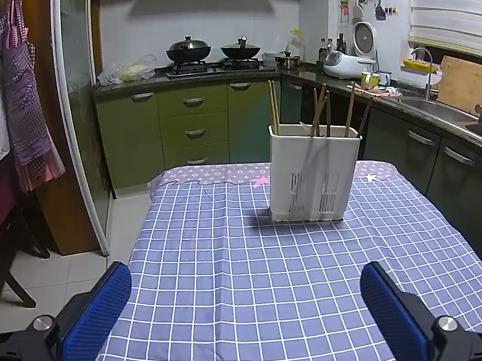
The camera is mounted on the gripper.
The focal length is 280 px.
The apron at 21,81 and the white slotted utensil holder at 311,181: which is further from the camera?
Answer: The apron
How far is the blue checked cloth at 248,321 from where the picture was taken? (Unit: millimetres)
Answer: 311 millimetres
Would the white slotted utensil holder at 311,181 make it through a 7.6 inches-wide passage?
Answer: Yes
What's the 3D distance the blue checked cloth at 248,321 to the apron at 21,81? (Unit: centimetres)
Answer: 119.8 centimetres
